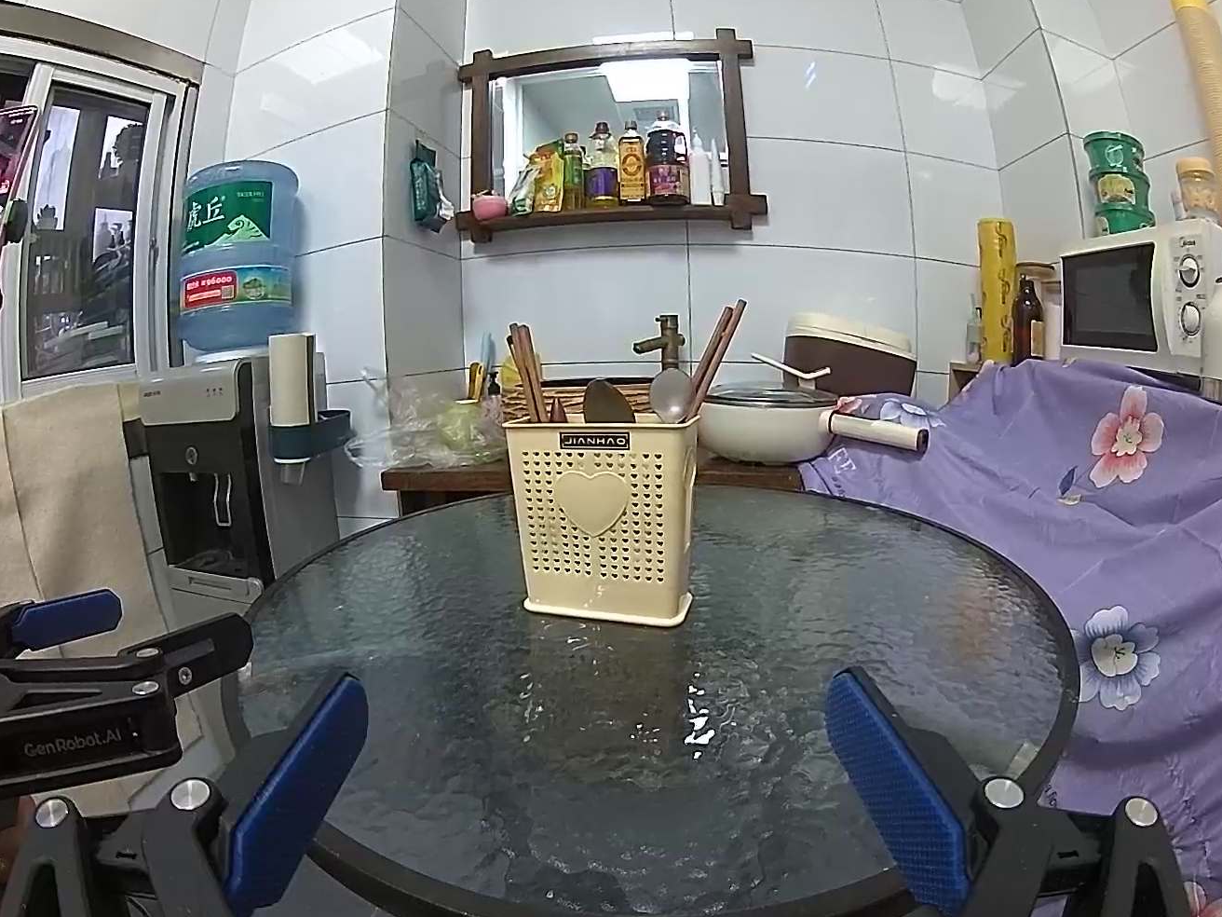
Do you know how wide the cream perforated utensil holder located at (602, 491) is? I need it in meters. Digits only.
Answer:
0.136
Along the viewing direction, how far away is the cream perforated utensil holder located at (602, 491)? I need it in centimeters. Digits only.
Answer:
42.4
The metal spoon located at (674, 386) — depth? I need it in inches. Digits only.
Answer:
17.3
